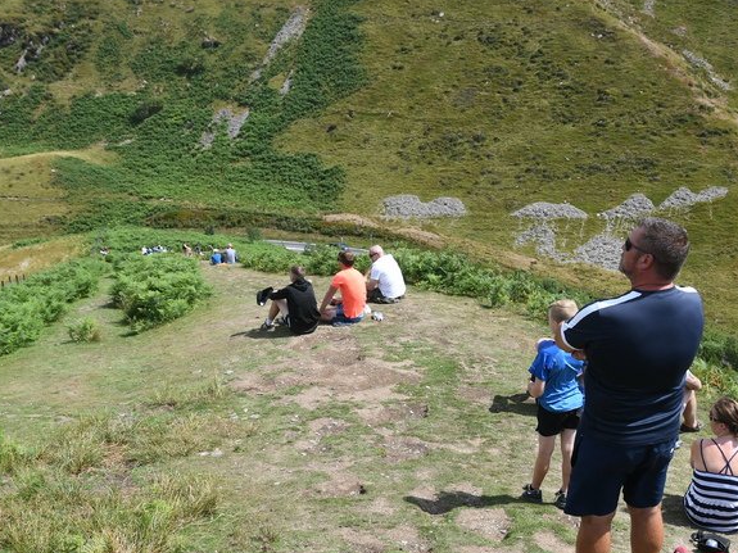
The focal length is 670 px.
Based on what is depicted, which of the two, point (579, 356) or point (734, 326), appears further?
point (734, 326)

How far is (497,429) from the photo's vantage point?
33.1 ft

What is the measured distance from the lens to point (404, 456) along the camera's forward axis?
8.98 meters

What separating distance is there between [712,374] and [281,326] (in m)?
9.49

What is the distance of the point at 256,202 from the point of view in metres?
80.1

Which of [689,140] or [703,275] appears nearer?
[703,275]

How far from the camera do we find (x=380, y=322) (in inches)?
606

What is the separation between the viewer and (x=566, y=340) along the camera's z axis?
495 cm

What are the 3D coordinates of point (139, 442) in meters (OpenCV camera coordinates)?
(-3.22, 2.35, 9.44)

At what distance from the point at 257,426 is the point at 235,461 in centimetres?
121

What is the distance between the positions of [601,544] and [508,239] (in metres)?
66.0

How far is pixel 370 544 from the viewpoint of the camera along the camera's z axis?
21.7 feet

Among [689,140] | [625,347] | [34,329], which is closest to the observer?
[625,347]

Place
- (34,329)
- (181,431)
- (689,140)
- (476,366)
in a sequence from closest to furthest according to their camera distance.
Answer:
(181,431) < (476,366) < (34,329) < (689,140)

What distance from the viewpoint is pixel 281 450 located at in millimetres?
9207

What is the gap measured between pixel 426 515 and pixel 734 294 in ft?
192

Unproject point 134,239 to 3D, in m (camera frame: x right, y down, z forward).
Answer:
(-13.96, -2.15, 40.71)

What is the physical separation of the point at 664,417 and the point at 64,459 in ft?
24.8

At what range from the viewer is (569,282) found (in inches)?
2148

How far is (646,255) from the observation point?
185 inches

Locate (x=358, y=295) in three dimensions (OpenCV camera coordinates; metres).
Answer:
(-0.21, 0.45, 14.97)

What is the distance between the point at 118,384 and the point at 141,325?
442cm

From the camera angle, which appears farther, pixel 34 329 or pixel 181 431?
pixel 34 329
